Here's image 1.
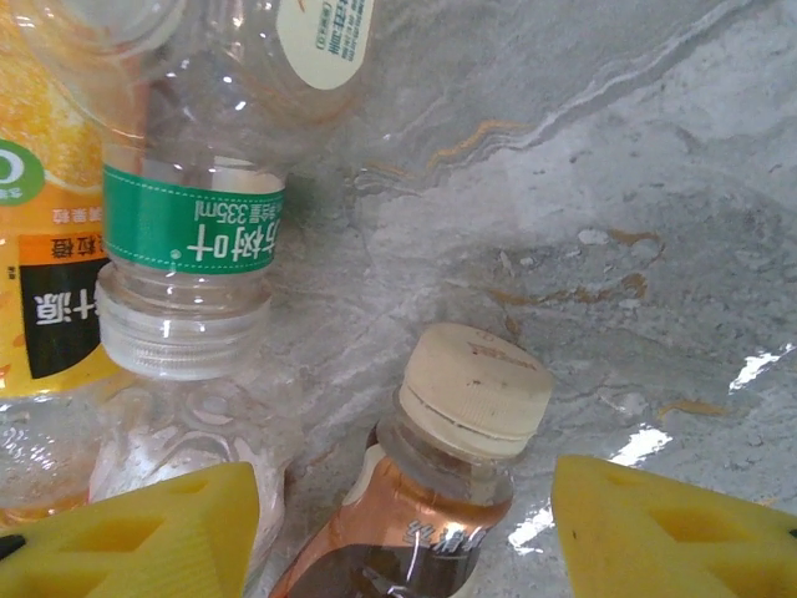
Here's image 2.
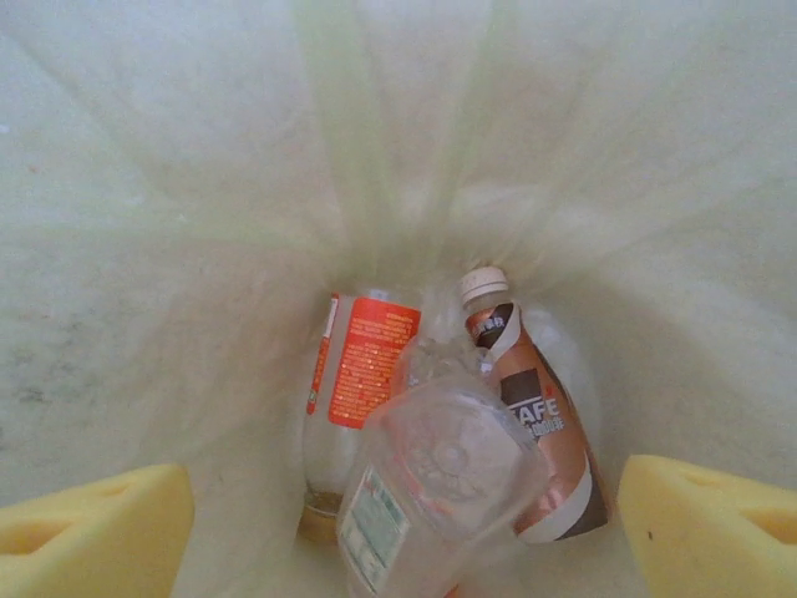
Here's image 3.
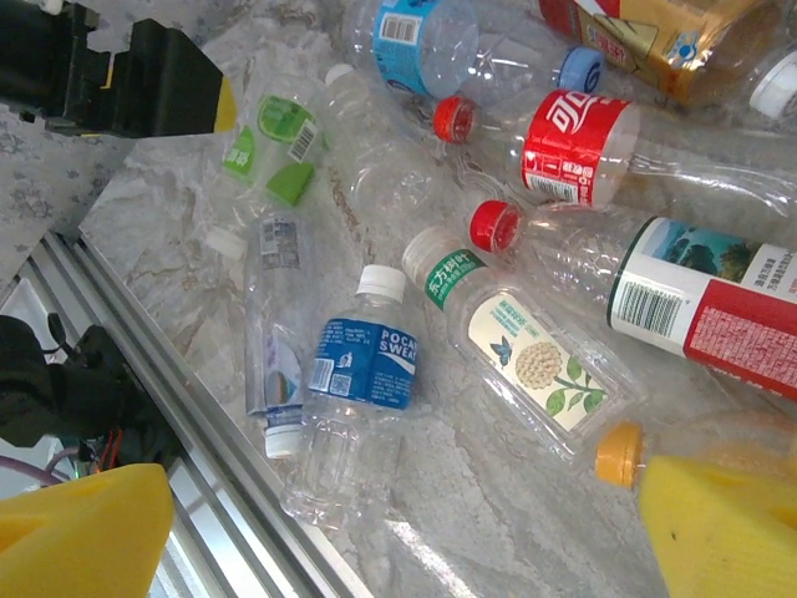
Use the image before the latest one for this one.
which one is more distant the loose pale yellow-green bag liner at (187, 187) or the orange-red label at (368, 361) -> The orange-red label sits farther back.
